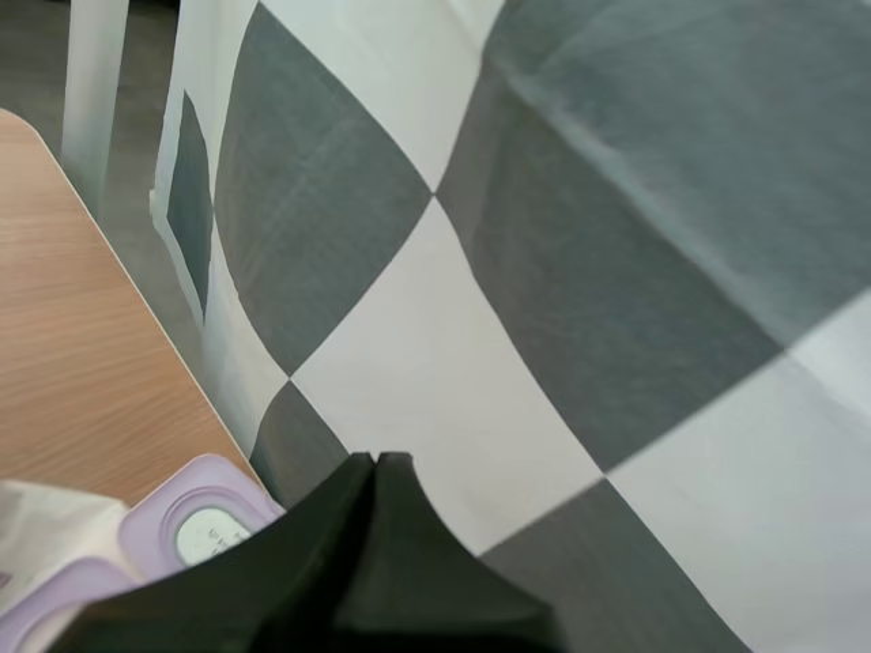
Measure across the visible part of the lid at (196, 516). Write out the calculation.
Actual size ≈ 7.0 cm
Opposite edges: (134, 564), (249, 477)
Apparent size = √((249 − 134)² + (564 − 477)²) = 144 px
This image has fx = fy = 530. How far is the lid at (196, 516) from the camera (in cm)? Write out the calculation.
Distance = focal length × actual size / apparent size = 530 × 7.0 / 144 = 25.8 cm
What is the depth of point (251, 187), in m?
0.334
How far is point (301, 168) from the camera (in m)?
0.305
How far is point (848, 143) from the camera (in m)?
0.146
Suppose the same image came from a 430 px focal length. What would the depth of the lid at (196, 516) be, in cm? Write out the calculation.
Distance = focal length × actual size / apparent size = 430 × 7.0 / 144 = 20.9 cm
